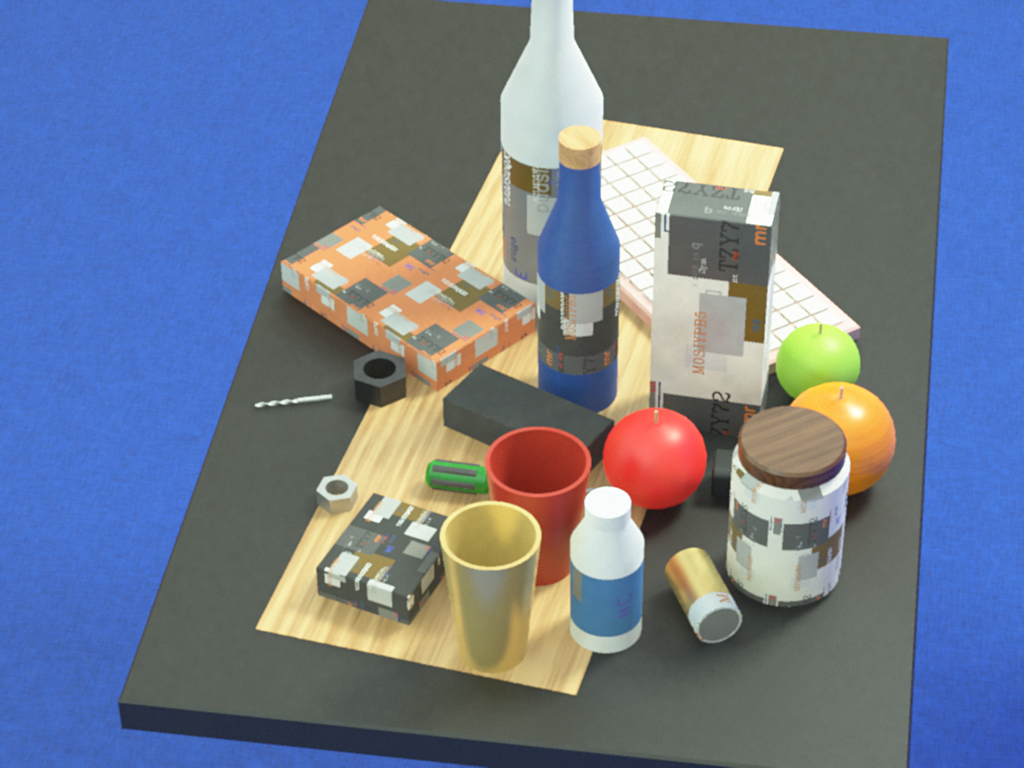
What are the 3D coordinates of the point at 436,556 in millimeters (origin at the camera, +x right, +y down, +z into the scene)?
(-52, 119, 1919)

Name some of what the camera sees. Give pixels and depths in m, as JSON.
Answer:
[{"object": "cup", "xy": [543, 488], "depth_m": 1.947}, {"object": "box", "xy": [408, 297], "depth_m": 2.140}]

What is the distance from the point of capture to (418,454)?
204.3 centimetres

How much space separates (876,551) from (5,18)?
2343 millimetres

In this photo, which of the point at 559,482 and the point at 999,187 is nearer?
the point at 559,482

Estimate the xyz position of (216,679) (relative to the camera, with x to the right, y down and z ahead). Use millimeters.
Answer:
(-198, 198, 1869)

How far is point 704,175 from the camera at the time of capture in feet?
7.582

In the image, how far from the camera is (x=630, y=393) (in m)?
2.095

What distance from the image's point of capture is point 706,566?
6.246 ft

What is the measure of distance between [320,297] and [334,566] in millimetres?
314

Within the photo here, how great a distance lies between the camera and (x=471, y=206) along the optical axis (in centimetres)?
228.1

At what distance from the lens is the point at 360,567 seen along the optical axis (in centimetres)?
191.1

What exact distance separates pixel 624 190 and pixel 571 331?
27.5 centimetres

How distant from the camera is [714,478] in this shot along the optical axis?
6.528ft

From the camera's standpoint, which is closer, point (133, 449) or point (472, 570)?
point (472, 570)

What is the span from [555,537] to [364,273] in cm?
35.5

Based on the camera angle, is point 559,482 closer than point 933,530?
Yes

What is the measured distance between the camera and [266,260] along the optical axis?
3.542m
